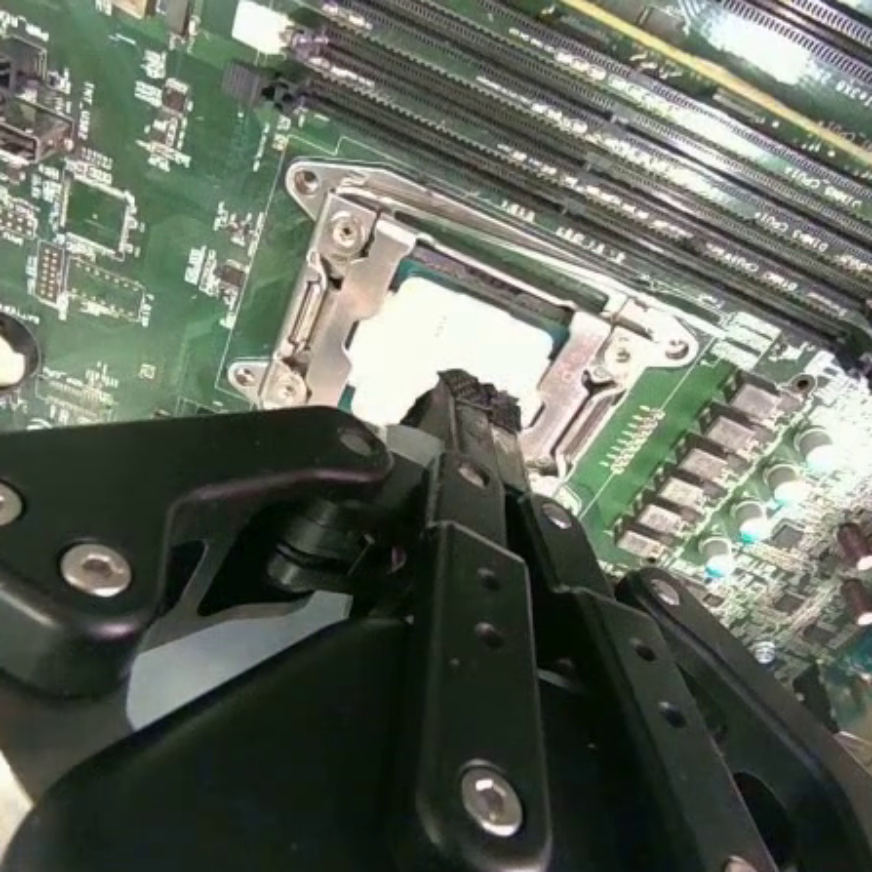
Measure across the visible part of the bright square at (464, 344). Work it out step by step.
Physical span ≈ 4.9 cm
Edge pixels: (347, 355), (553, 336)
Apparent span = √((553 − 347)² + (355 − 336)²) = 207 px
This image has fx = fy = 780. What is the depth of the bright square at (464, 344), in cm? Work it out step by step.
Distance from the camera = focal length × physical span ÷ apparent span = 780 × 4.9 ÷ 207 = 18.5 cm
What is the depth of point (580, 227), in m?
0.17
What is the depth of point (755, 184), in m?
0.16
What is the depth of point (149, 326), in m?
0.20
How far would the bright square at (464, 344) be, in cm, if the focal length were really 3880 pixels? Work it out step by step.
Distance from the camera = focal length × physical span ÷ apparent span = 3880 × 4.9 ÷ 207 = 91.8 cm
